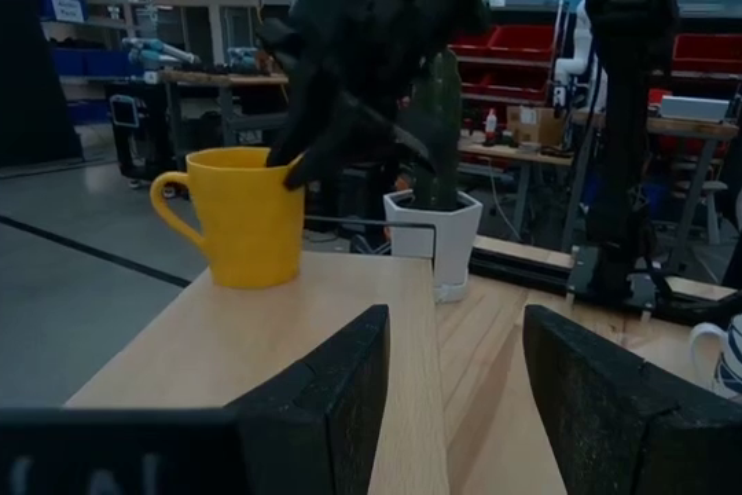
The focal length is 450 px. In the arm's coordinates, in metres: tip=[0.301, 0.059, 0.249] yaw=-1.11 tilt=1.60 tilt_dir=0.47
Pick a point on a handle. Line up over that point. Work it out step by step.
Handle: pixel (168, 178)
Going straight down, the gripper lands: below the picture
Gap right in the picture ≈ -0.204 m
Gap up in the picture ≈ 0.236 m
Picture right, in the arm's axes = (cos(yaw), sin(yaw)) = (cos(-1.11), sin(-1.11)) = (0.445, -0.896)
Picture up, in the arm's axes = (-sin(yaw), cos(yaw)) = (0.896, 0.445)
Move = gap right · picture right + gap up · picture up = -0.204 · (0.445, -0.896) + 0.236 · (0.896, 0.445) = (0.121, 0.288) m
New position = tip + move = (0.301, 0.059) + (0.121, 0.288) = (0.422, 0.347) m
Distance to move = √(0.121² + 0.288²) = 0.312 m
Lined up before moving (within 0.02 m)? 0.312 ≥ 0.02, so no
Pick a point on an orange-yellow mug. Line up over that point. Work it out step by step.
Orange-yellow mug: pixel (250, 212)
Going straight down, the gripper lands: below the picture
Gap right in the picture ≈ -0.134 m
Gap up in the picture ≈ 0.216 m
Picture right, in the arm's axes = (cos(yaw), sin(yaw)) = (cos(-1.11), sin(-1.11)) = (0.445, -0.896)
Picture up, in the arm's axes = (-sin(yaw), cos(yaw)) = (0.896, 0.445)
Move = gap right · picture right + gap up · picture up = -0.134 · (0.445, -0.896) + 0.216 · (0.896, 0.445) = (0.134, 0.216) m
New position = tip + move = (0.301, 0.059) + (0.134, 0.216) = (0.435, 0.275) m
Distance to move = √(0.134² + 0.216²) = 0.254 m
Lined up before moving (within 0.02 m)? 0.254 ≥ 0.02, so no
